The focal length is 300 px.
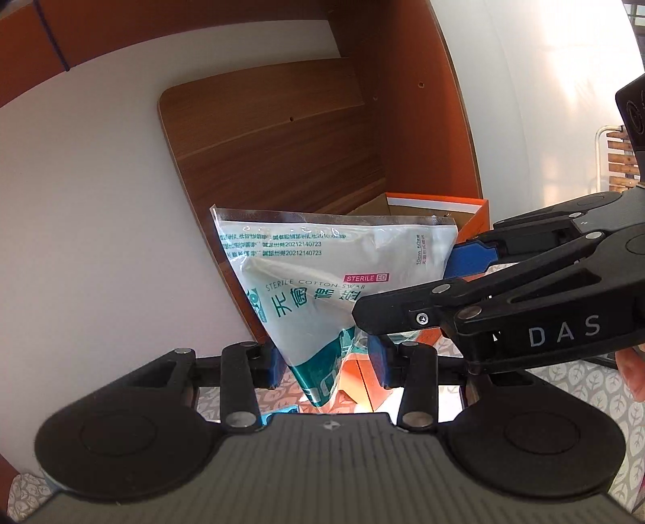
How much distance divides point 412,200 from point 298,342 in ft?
1.398

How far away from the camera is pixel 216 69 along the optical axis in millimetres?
339

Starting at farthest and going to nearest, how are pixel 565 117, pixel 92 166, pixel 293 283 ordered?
pixel 565 117
pixel 92 166
pixel 293 283

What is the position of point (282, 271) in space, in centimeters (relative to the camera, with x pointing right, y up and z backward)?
(-1.8, -0.3, -10.6)

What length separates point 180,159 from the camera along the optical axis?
12.66 inches

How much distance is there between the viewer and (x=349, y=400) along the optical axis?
0.961 feet

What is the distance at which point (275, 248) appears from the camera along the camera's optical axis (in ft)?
0.336

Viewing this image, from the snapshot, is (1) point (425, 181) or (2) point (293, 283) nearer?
(2) point (293, 283)

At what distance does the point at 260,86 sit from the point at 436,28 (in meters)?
0.274

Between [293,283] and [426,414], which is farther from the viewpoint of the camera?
[293,283]

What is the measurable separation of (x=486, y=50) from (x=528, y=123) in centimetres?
32.5

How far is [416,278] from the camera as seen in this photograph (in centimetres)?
14.2

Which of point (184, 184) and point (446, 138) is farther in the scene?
point (446, 138)

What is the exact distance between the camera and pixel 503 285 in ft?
0.261

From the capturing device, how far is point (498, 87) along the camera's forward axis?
0.819m

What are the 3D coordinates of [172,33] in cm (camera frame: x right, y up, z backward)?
(-22.2, 32.0, -27.6)

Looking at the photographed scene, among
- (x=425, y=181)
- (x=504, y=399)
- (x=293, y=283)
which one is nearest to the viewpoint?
(x=504, y=399)

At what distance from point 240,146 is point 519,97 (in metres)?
1.075

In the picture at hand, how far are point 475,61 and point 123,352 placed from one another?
115.1cm

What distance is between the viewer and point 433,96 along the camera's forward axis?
1.251 feet

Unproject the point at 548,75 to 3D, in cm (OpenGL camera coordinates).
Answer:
(78.8, 68.0, -69.5)

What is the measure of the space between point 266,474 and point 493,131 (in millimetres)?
1046

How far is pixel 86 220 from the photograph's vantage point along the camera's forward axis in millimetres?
269
